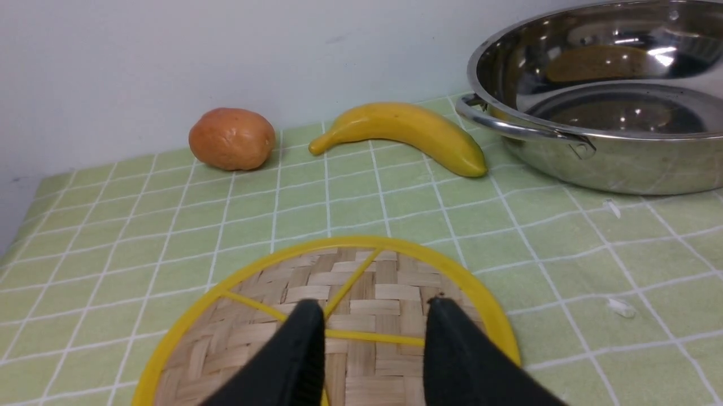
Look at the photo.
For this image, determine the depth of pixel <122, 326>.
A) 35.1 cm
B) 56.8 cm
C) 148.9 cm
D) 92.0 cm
A
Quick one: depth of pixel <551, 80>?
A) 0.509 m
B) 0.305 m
A
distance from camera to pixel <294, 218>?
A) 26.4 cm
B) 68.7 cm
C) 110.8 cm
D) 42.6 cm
D
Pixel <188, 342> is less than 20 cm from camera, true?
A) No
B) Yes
A
